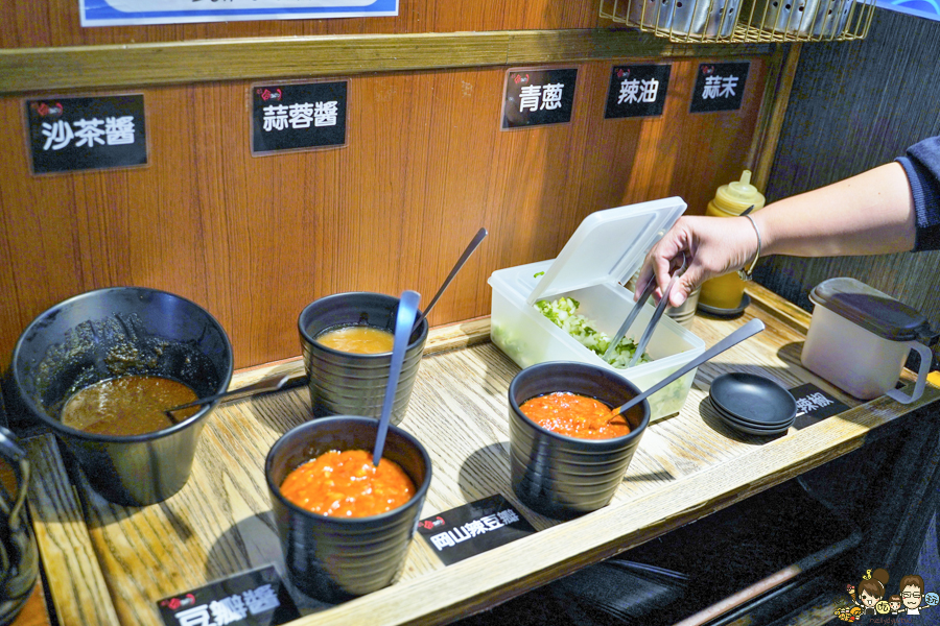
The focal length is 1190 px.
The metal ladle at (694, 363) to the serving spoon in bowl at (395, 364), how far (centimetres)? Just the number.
29.4
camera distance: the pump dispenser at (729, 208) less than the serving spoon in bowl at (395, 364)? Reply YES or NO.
NO.
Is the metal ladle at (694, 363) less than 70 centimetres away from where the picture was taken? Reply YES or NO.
NO.
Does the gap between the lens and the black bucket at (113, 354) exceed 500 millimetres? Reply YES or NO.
YES.
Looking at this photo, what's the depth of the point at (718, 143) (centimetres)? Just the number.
140.8
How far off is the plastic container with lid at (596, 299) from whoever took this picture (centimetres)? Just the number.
130.9
